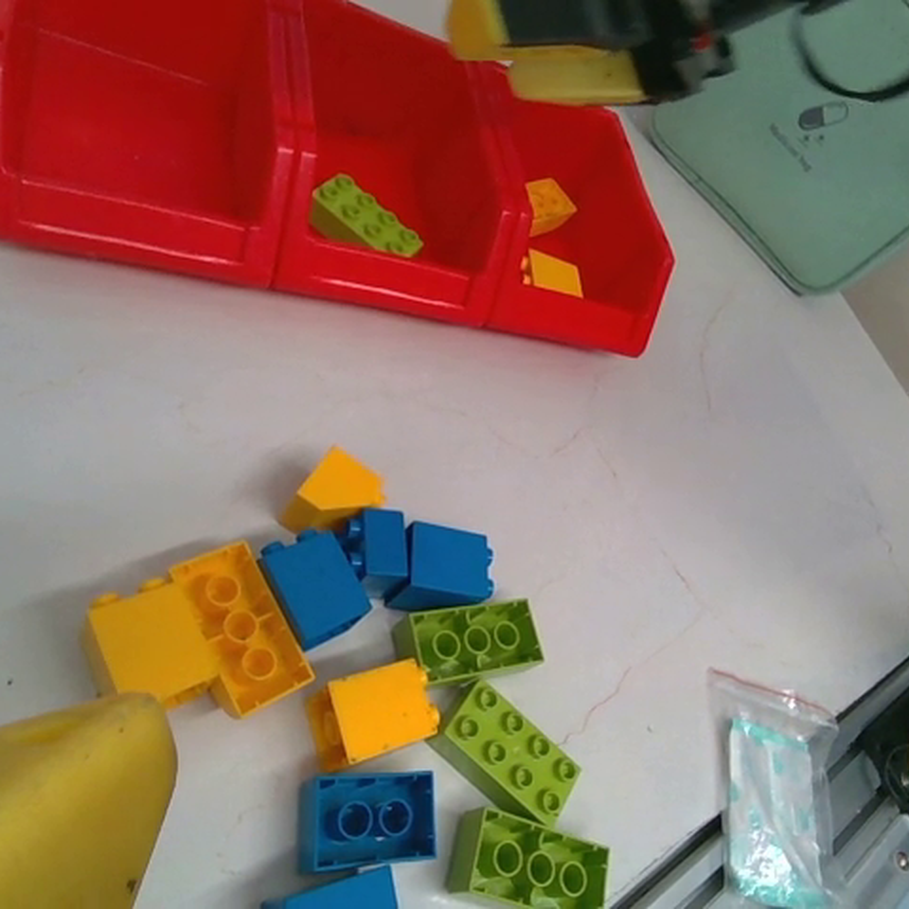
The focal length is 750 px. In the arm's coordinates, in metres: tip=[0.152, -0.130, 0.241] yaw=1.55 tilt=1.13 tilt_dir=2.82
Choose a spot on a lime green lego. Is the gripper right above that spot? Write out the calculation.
Lime green lego: pixel (497, 748)
Spot straight below the gripper: (194, 877)
Gap right in the image ≈ 0.109 m
Gap up in the image ≈ 0.052 m
Image right, in the arm's axes = (cos(yaw), sin(yaw)) = (cos(1.55), sin(1.55)) = (0.021, 1.000)
Image up, in the arm's axes = (-sin(yaw), cos(yaw)) = (-1.000, 0.021)
Move = gap right · image right + gap up · image up = 0.109 · (0.021, 1.000) + 0.052 · (-1.000, 0.021) = (-0.050, 0.110) m
New position = tip + move = (0.152, -0.130) + (-0.050, 0.110) = (0.102, -0.020) m
Length of the move = √((-0.050)² + 0.110²) = 0.121 m
Lined up (within 0.02 m)? 0.121 ≥ 0.02, so no
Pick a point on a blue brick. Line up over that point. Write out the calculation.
Blue brick: pixel (320, 595)
Spot straight below the gripper: (194, 877)
Gap right in the image ≈ 0.020 m
Gap up in the image ≈ 0.098 m
Image right, in the arm's axes = (cos(yaw), sin(yaw)) = (cos(1.55), sin(1.55)) = (0.021, 1.000)
Image up, in the arm's axes = (-sin(yaw), cos(yaw)) = (-1.000, 0.021)
Move = gap right · image right + gap up · image up = 0.020 · (0.021, 1.000) + 0.098 · (-1.000, 0.021) = (-0.098, 0.022) m
New position = tip + move = (0.152, -0.130) + (-0.098, 0.022) = (0.054, -0.108) m
Length of the move = √((-0.098)² + 0.022²) = 0.100 m
Lined up to begin with (within 0.02 m)? 0.100 ≥ 0.02, so no
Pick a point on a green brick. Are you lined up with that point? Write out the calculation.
Green brick: pixel (510, 860)
Spot straight below the gripper: (194, 877)
Gap right in the image ≈ 0.117 m
Gap up in the image ≈ 0.009 m
Image right, in the arm's axes = (cos(yaw), sin(yaw)) = (cos(1.55), sin(1.55)) = (0.021, 1.000)
Image up, in the arm's axes = (-sin(yaw), cos(yaw)) = (-1.000, 0.021)
Move = gap right · image right + gap up · image up = 0.117 · (0.021, 1.000) + 0.009 · (-1.000, 0.021) = (-0.007, 0.117) m
New position = tip + move = (0.152, -0.130) + (-0.007, 0.117) = (0.145, -0.013) m
Length of the move = √((-0.007)² + 0.117²) = 0.117 m
Lined up (within 0.02 m)? 0.117 ≥ 0.02, so no
